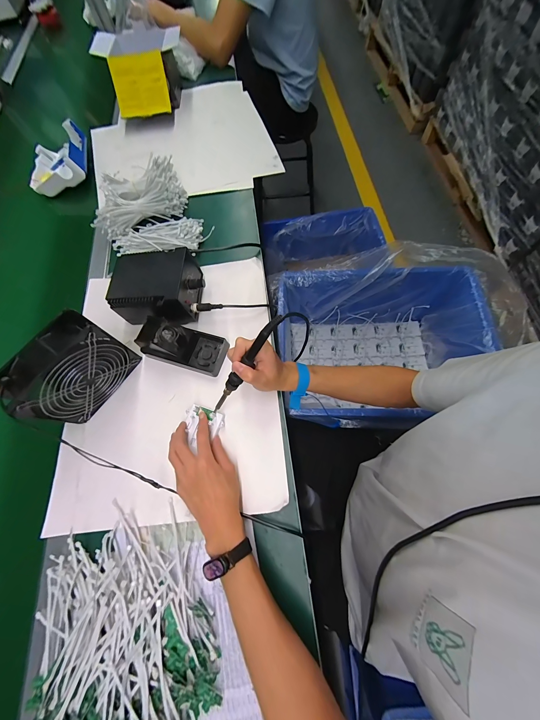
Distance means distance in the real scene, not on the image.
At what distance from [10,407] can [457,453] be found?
53.2 cm

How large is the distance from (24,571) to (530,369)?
0.78 metres

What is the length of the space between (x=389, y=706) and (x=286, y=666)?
0.34 meters

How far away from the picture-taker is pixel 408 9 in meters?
1.35

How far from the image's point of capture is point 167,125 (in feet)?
2.34

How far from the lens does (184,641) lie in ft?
1.08

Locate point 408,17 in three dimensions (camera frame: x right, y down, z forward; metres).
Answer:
(0.742, -1.829, 1.366)

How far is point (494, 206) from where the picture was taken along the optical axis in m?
1.07

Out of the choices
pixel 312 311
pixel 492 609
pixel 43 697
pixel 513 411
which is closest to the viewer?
pixel 492 609

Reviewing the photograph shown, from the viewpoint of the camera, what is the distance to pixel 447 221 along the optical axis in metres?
1.34

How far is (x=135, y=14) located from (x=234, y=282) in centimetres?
86.0

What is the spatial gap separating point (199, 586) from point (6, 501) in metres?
0.40

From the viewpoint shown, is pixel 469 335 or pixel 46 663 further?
pixel 469 335

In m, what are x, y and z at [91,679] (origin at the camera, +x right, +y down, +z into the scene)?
(-0.219, 0.391, 0.313)

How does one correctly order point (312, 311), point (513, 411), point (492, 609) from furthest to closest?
1. point (312, 311)
2. point (513, 411)
3. point (492, 609)

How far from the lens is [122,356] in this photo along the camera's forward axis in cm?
43.1

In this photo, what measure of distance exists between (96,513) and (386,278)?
2.712ft

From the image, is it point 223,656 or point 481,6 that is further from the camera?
point 481,6

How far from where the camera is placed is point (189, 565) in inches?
14.54

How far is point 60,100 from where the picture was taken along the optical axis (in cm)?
108.3

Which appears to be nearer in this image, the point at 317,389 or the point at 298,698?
the point at 298,698

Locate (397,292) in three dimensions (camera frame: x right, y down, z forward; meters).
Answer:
(0.385, -0.204, 0.771)

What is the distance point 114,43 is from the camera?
64.1 centimetres
